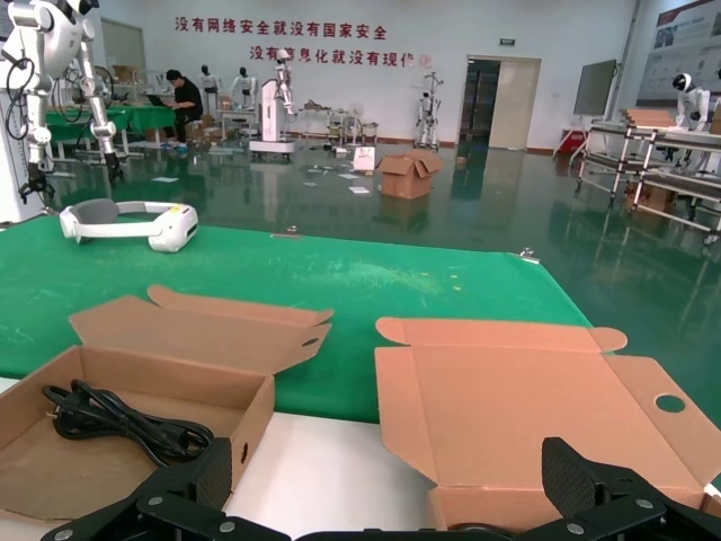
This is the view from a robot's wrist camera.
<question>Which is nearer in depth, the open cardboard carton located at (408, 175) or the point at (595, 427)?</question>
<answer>The point at (595, 427).</answer>
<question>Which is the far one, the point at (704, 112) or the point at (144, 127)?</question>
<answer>The point at (144, 127).</answer>
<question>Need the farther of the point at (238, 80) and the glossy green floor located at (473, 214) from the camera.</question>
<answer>The point at (238, 80).</answer>
